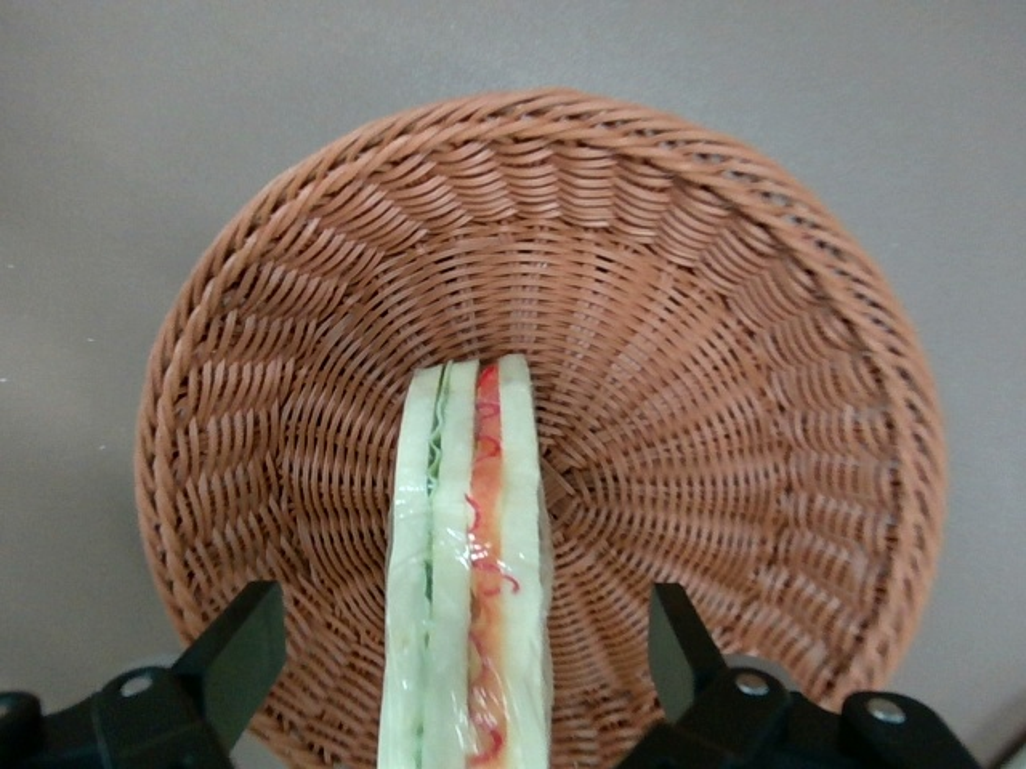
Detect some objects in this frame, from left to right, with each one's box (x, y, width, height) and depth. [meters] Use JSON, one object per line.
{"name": "brown wicker basket", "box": [136, 91, 808, 676], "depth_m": 0.254}
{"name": "wrapped sandwich", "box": [378, 356, 173, 413], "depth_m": 0.179}

